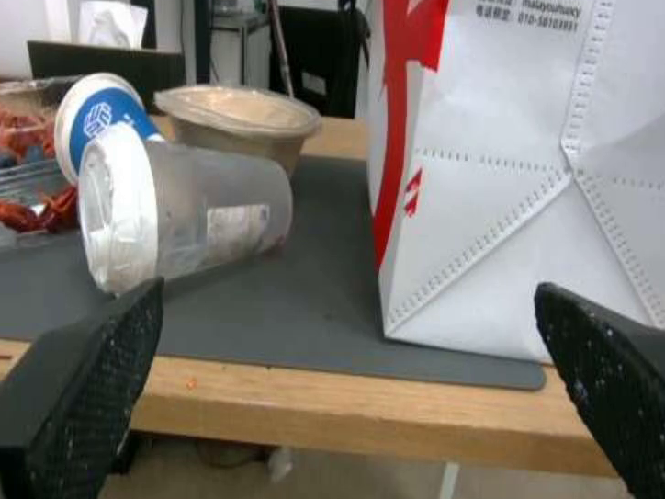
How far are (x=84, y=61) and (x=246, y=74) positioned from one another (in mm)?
1298

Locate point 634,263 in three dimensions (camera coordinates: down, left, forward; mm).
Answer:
(6, -173, 264)

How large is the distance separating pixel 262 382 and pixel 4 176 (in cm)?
34.5

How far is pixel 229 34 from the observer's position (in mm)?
1836

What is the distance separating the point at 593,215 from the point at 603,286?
1.37 inches

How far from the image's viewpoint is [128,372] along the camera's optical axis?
9.8 centimetres

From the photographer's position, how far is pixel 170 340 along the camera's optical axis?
0.280m

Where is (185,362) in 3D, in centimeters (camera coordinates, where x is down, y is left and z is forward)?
(5.2, 9.0, 26.4)

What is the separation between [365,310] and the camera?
1.083 ft

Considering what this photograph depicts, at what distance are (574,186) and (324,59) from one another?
2497mm

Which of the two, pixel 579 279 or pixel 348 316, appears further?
pixel 348 316

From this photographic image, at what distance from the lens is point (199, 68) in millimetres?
1430

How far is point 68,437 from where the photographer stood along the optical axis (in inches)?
2.95

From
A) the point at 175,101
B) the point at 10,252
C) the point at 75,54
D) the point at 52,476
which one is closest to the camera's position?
the point at 52,476

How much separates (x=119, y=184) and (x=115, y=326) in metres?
0.202

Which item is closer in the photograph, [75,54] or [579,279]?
[579,279]

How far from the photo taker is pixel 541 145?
25.3 centimetres

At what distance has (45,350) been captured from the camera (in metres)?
0.085

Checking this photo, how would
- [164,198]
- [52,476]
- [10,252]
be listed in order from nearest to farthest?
[52,476]
[164,198]
[10,252]

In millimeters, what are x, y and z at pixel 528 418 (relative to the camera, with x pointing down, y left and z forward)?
(74, -113, 261)

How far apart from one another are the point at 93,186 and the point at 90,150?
0.018m

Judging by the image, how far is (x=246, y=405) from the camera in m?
0.244

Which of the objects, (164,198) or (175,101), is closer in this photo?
(164,198)
